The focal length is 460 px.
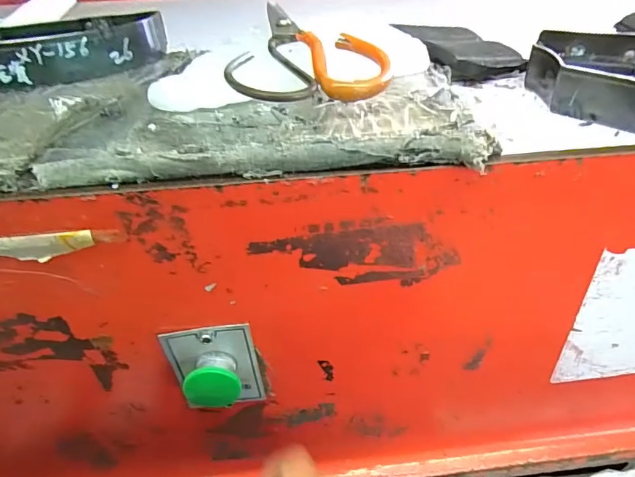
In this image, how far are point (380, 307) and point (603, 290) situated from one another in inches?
6.50

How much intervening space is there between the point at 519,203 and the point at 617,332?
173 millimetres

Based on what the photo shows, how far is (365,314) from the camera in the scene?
0.32 meters

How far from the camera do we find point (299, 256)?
0.28 meters

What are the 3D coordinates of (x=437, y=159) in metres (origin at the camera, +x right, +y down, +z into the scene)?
(0.067, -0.043, 0.250)

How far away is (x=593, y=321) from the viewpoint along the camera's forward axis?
0.34 meters

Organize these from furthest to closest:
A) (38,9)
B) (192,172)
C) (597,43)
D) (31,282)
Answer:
1. (38,9)
2. (597,43)
3. (31,282)
4. (192,172)

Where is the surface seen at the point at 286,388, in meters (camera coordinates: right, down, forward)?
(-0.024, 0.120, 0.363)

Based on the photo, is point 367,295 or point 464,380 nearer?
point 367,295

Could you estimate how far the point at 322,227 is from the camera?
0.27 m

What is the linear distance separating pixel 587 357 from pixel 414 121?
0.26 meters

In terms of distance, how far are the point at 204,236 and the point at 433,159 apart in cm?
13.7

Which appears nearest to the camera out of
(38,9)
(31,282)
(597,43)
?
(31,282)

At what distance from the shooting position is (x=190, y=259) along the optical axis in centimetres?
27.8

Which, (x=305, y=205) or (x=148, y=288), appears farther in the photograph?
(x=148, y=288)

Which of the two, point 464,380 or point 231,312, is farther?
point 464,380

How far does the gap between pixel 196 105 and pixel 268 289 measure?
0.413ft

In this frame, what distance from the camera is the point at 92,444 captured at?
1.258ft

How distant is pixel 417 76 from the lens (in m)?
0.33

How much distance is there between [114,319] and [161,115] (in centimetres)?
13.6

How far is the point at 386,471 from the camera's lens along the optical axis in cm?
43.4

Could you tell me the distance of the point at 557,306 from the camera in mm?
328

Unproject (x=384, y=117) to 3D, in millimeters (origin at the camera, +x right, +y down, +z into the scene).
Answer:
(40, -71, 271)
